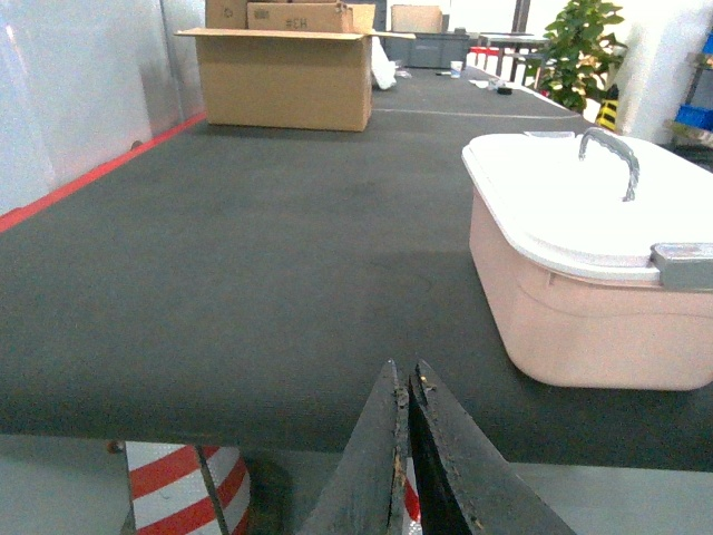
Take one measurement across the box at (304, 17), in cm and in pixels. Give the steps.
True size ≈ 28.0 cm
Endpoints: (247, 17), (352, 17)
Size in pixels = 352 - 247 = 105 px
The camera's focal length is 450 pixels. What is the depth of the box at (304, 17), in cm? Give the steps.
Depth = focal length × true size / size in pixels = 450 × 28.0 / 105 = 120.0 cm
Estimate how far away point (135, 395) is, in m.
0.418
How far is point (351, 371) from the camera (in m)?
0.439
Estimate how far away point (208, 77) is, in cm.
125.4
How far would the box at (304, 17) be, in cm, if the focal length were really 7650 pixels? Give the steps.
Depth = focal length × true size / size in pixels = 7650 × 28.0 / 105 = 2040.0 cm
